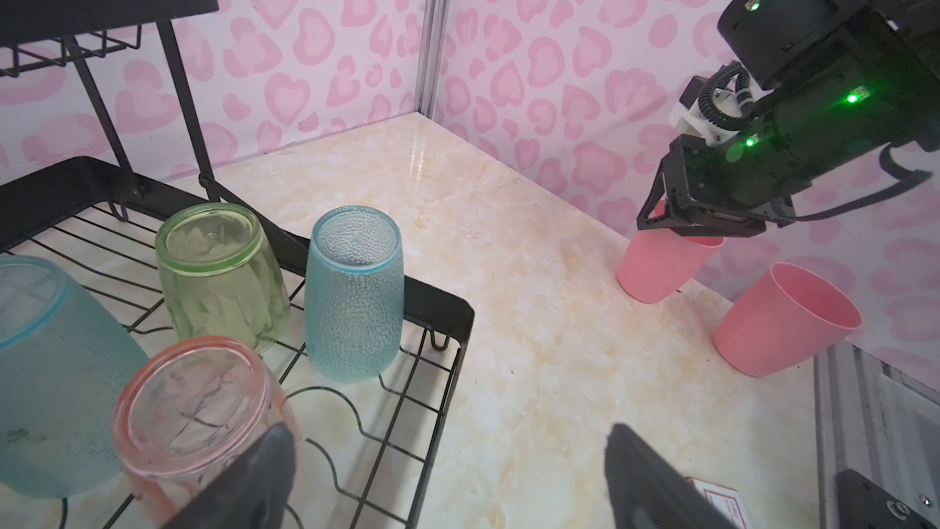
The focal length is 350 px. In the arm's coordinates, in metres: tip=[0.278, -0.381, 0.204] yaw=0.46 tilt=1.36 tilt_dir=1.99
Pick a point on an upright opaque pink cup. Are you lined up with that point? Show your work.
Upright opaque pink cup: at (663, 265)
Going straight down, the gripper lands: below the image
Gap right in the image: about 0.275 m
Gap up in the image: about 0.250 m
Image right, in the arm's axes = (cos(yaw), sin(yaw)) = (cos(0.46), sin(0.46)) = (0.896, 0.444)
Image up, in the arm's axes = (-sin(yaw), cos(yaw)) = (-0.444, 0.896)
Move = gap right * image right + gap up * image up = 0.275 * (0.896, 0.444) + 0.250 * (-0.444, 0.896) = (0.135, 0.346) m
Goal = tip + move = (0.278, -0.381) + (0.135, 0.346) = (0.413, -0.035) m
Distance to move = sqrt(0.135^2 + 0.346^2) = 0.371 m
Lined up (within 0.02 m)? 0.371 >= 0.02, so no
